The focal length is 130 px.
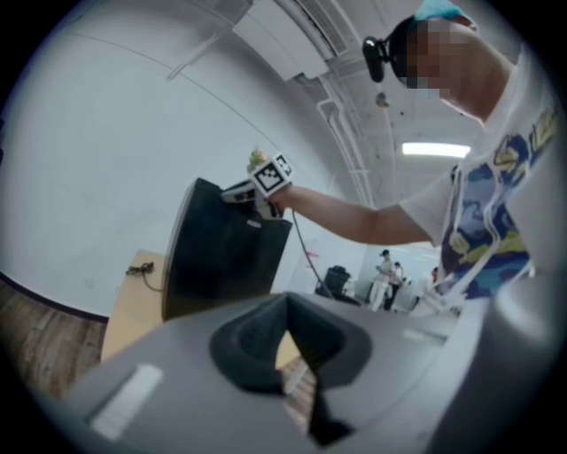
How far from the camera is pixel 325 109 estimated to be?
1371 millimetres

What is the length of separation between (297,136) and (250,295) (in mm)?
1907

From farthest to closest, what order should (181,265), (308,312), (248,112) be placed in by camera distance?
1. (248,112)
2. (181,265)
3. (308,312)

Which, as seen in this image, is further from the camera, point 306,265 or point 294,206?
point 306,265

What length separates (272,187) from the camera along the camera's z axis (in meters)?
0.293

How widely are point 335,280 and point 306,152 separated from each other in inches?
98.48

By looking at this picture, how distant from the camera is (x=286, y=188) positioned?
0.302 m

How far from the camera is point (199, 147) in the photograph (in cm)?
86.3

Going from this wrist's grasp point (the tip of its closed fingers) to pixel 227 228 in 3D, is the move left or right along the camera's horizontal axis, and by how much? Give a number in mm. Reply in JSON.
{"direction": "left", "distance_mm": 183}

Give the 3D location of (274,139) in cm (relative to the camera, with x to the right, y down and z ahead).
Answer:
(-12.7, -99.9, 136.6)

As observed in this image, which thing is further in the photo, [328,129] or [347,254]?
[347,254]

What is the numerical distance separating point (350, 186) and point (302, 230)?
2324 mm

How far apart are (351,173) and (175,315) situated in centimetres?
284.1

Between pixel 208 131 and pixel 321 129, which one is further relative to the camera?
pixel 321 129

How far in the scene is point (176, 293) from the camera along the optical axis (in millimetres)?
300

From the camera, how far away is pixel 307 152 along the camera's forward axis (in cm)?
183.5

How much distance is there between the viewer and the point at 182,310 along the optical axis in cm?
30.9

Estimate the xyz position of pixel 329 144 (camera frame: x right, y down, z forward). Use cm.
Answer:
(84.3, -158.1, 227.2)

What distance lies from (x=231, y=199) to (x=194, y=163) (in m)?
0.876

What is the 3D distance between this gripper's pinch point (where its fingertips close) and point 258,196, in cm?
24.3

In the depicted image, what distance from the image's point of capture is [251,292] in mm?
485

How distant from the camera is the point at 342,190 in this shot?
9.639 feet

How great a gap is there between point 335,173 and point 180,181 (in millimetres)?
2591

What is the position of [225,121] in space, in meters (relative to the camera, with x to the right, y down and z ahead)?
(-0.531, -0.934, 0.948)

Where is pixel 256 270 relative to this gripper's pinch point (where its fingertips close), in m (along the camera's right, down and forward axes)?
(-0.118, 0.114, 0.379)

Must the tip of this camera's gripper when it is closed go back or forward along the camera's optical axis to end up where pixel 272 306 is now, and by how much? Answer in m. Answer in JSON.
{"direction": "back", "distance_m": 0.021}

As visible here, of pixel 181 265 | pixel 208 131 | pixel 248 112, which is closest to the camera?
pixel 181 265
